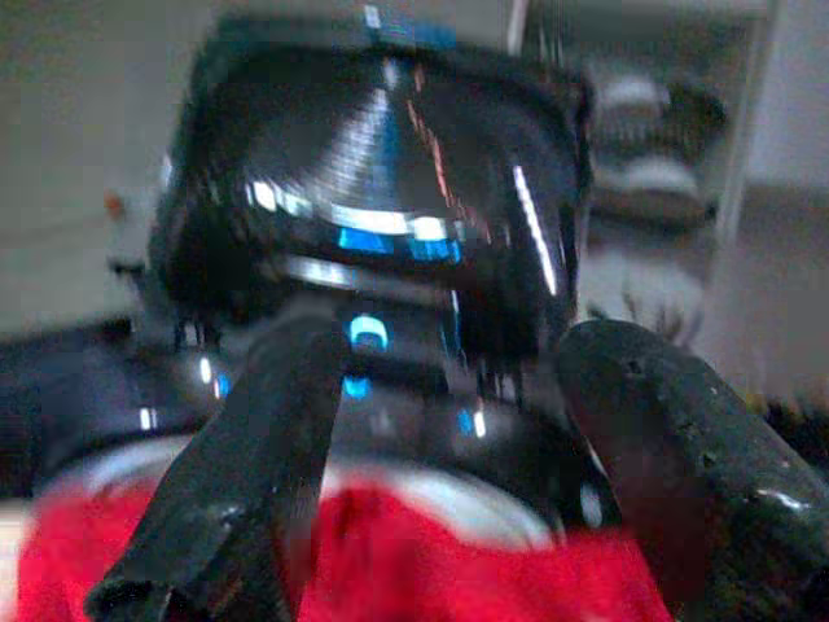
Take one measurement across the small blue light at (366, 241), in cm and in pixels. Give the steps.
Actual size ≈ 5.5 cm
Opposite edges: (340, 237), (391, 245)
Size in pixels = √((391 − 340)² + (245 − 237)²) = 52 px
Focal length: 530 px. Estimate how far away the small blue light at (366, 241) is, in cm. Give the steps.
Distance = focal length × actual size / size in pixels = 530 × 5.5 / 52 = 56.1 cm
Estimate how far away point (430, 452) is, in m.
0.56
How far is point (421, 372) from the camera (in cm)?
57.5
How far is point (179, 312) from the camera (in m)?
0.58
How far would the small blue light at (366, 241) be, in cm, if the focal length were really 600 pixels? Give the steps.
Distance = focal length × actual size / size in pixels = 600 × 5.5 / 52 = 63.5 cm
